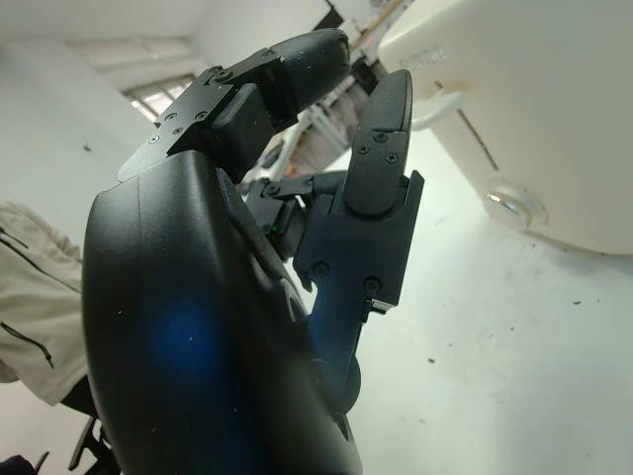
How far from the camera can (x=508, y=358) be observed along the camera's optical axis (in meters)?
0.153

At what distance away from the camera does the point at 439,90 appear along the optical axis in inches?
5.63

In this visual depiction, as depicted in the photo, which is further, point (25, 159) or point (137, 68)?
point (137, 68)

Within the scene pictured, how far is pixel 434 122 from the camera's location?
13.4 centimetres

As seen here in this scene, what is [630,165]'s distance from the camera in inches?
4.14

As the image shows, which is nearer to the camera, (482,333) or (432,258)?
(482,333)

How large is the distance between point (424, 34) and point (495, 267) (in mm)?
152

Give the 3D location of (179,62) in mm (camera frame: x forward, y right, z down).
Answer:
(3724, -1645, -2124)

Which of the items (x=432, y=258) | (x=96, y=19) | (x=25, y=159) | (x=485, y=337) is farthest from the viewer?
(x=96, y=19)

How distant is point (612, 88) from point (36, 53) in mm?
3307

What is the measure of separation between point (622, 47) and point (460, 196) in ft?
0.685

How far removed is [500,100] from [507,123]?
0.012 m

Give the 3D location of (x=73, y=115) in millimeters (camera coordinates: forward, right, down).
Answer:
(2240, -1812, -884)

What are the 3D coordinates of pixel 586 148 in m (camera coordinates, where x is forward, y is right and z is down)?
(0.111, 0.107, -0.031)

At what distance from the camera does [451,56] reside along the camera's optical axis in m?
0.123

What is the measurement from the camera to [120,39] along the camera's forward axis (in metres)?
3.052

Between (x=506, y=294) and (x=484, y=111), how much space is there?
11.2 cm

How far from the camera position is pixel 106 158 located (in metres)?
2.310

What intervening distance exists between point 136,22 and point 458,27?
4.095 m

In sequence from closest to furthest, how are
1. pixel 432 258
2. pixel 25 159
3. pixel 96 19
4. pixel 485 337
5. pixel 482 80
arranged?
1. pixel 482 80
2. pixel 485 337
3. pixel 432 258
4. pixel 25 159
5. pixel 96 19

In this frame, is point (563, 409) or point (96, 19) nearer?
point (563, 409)

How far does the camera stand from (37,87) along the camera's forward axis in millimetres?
2106

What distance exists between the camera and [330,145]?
2447 mm
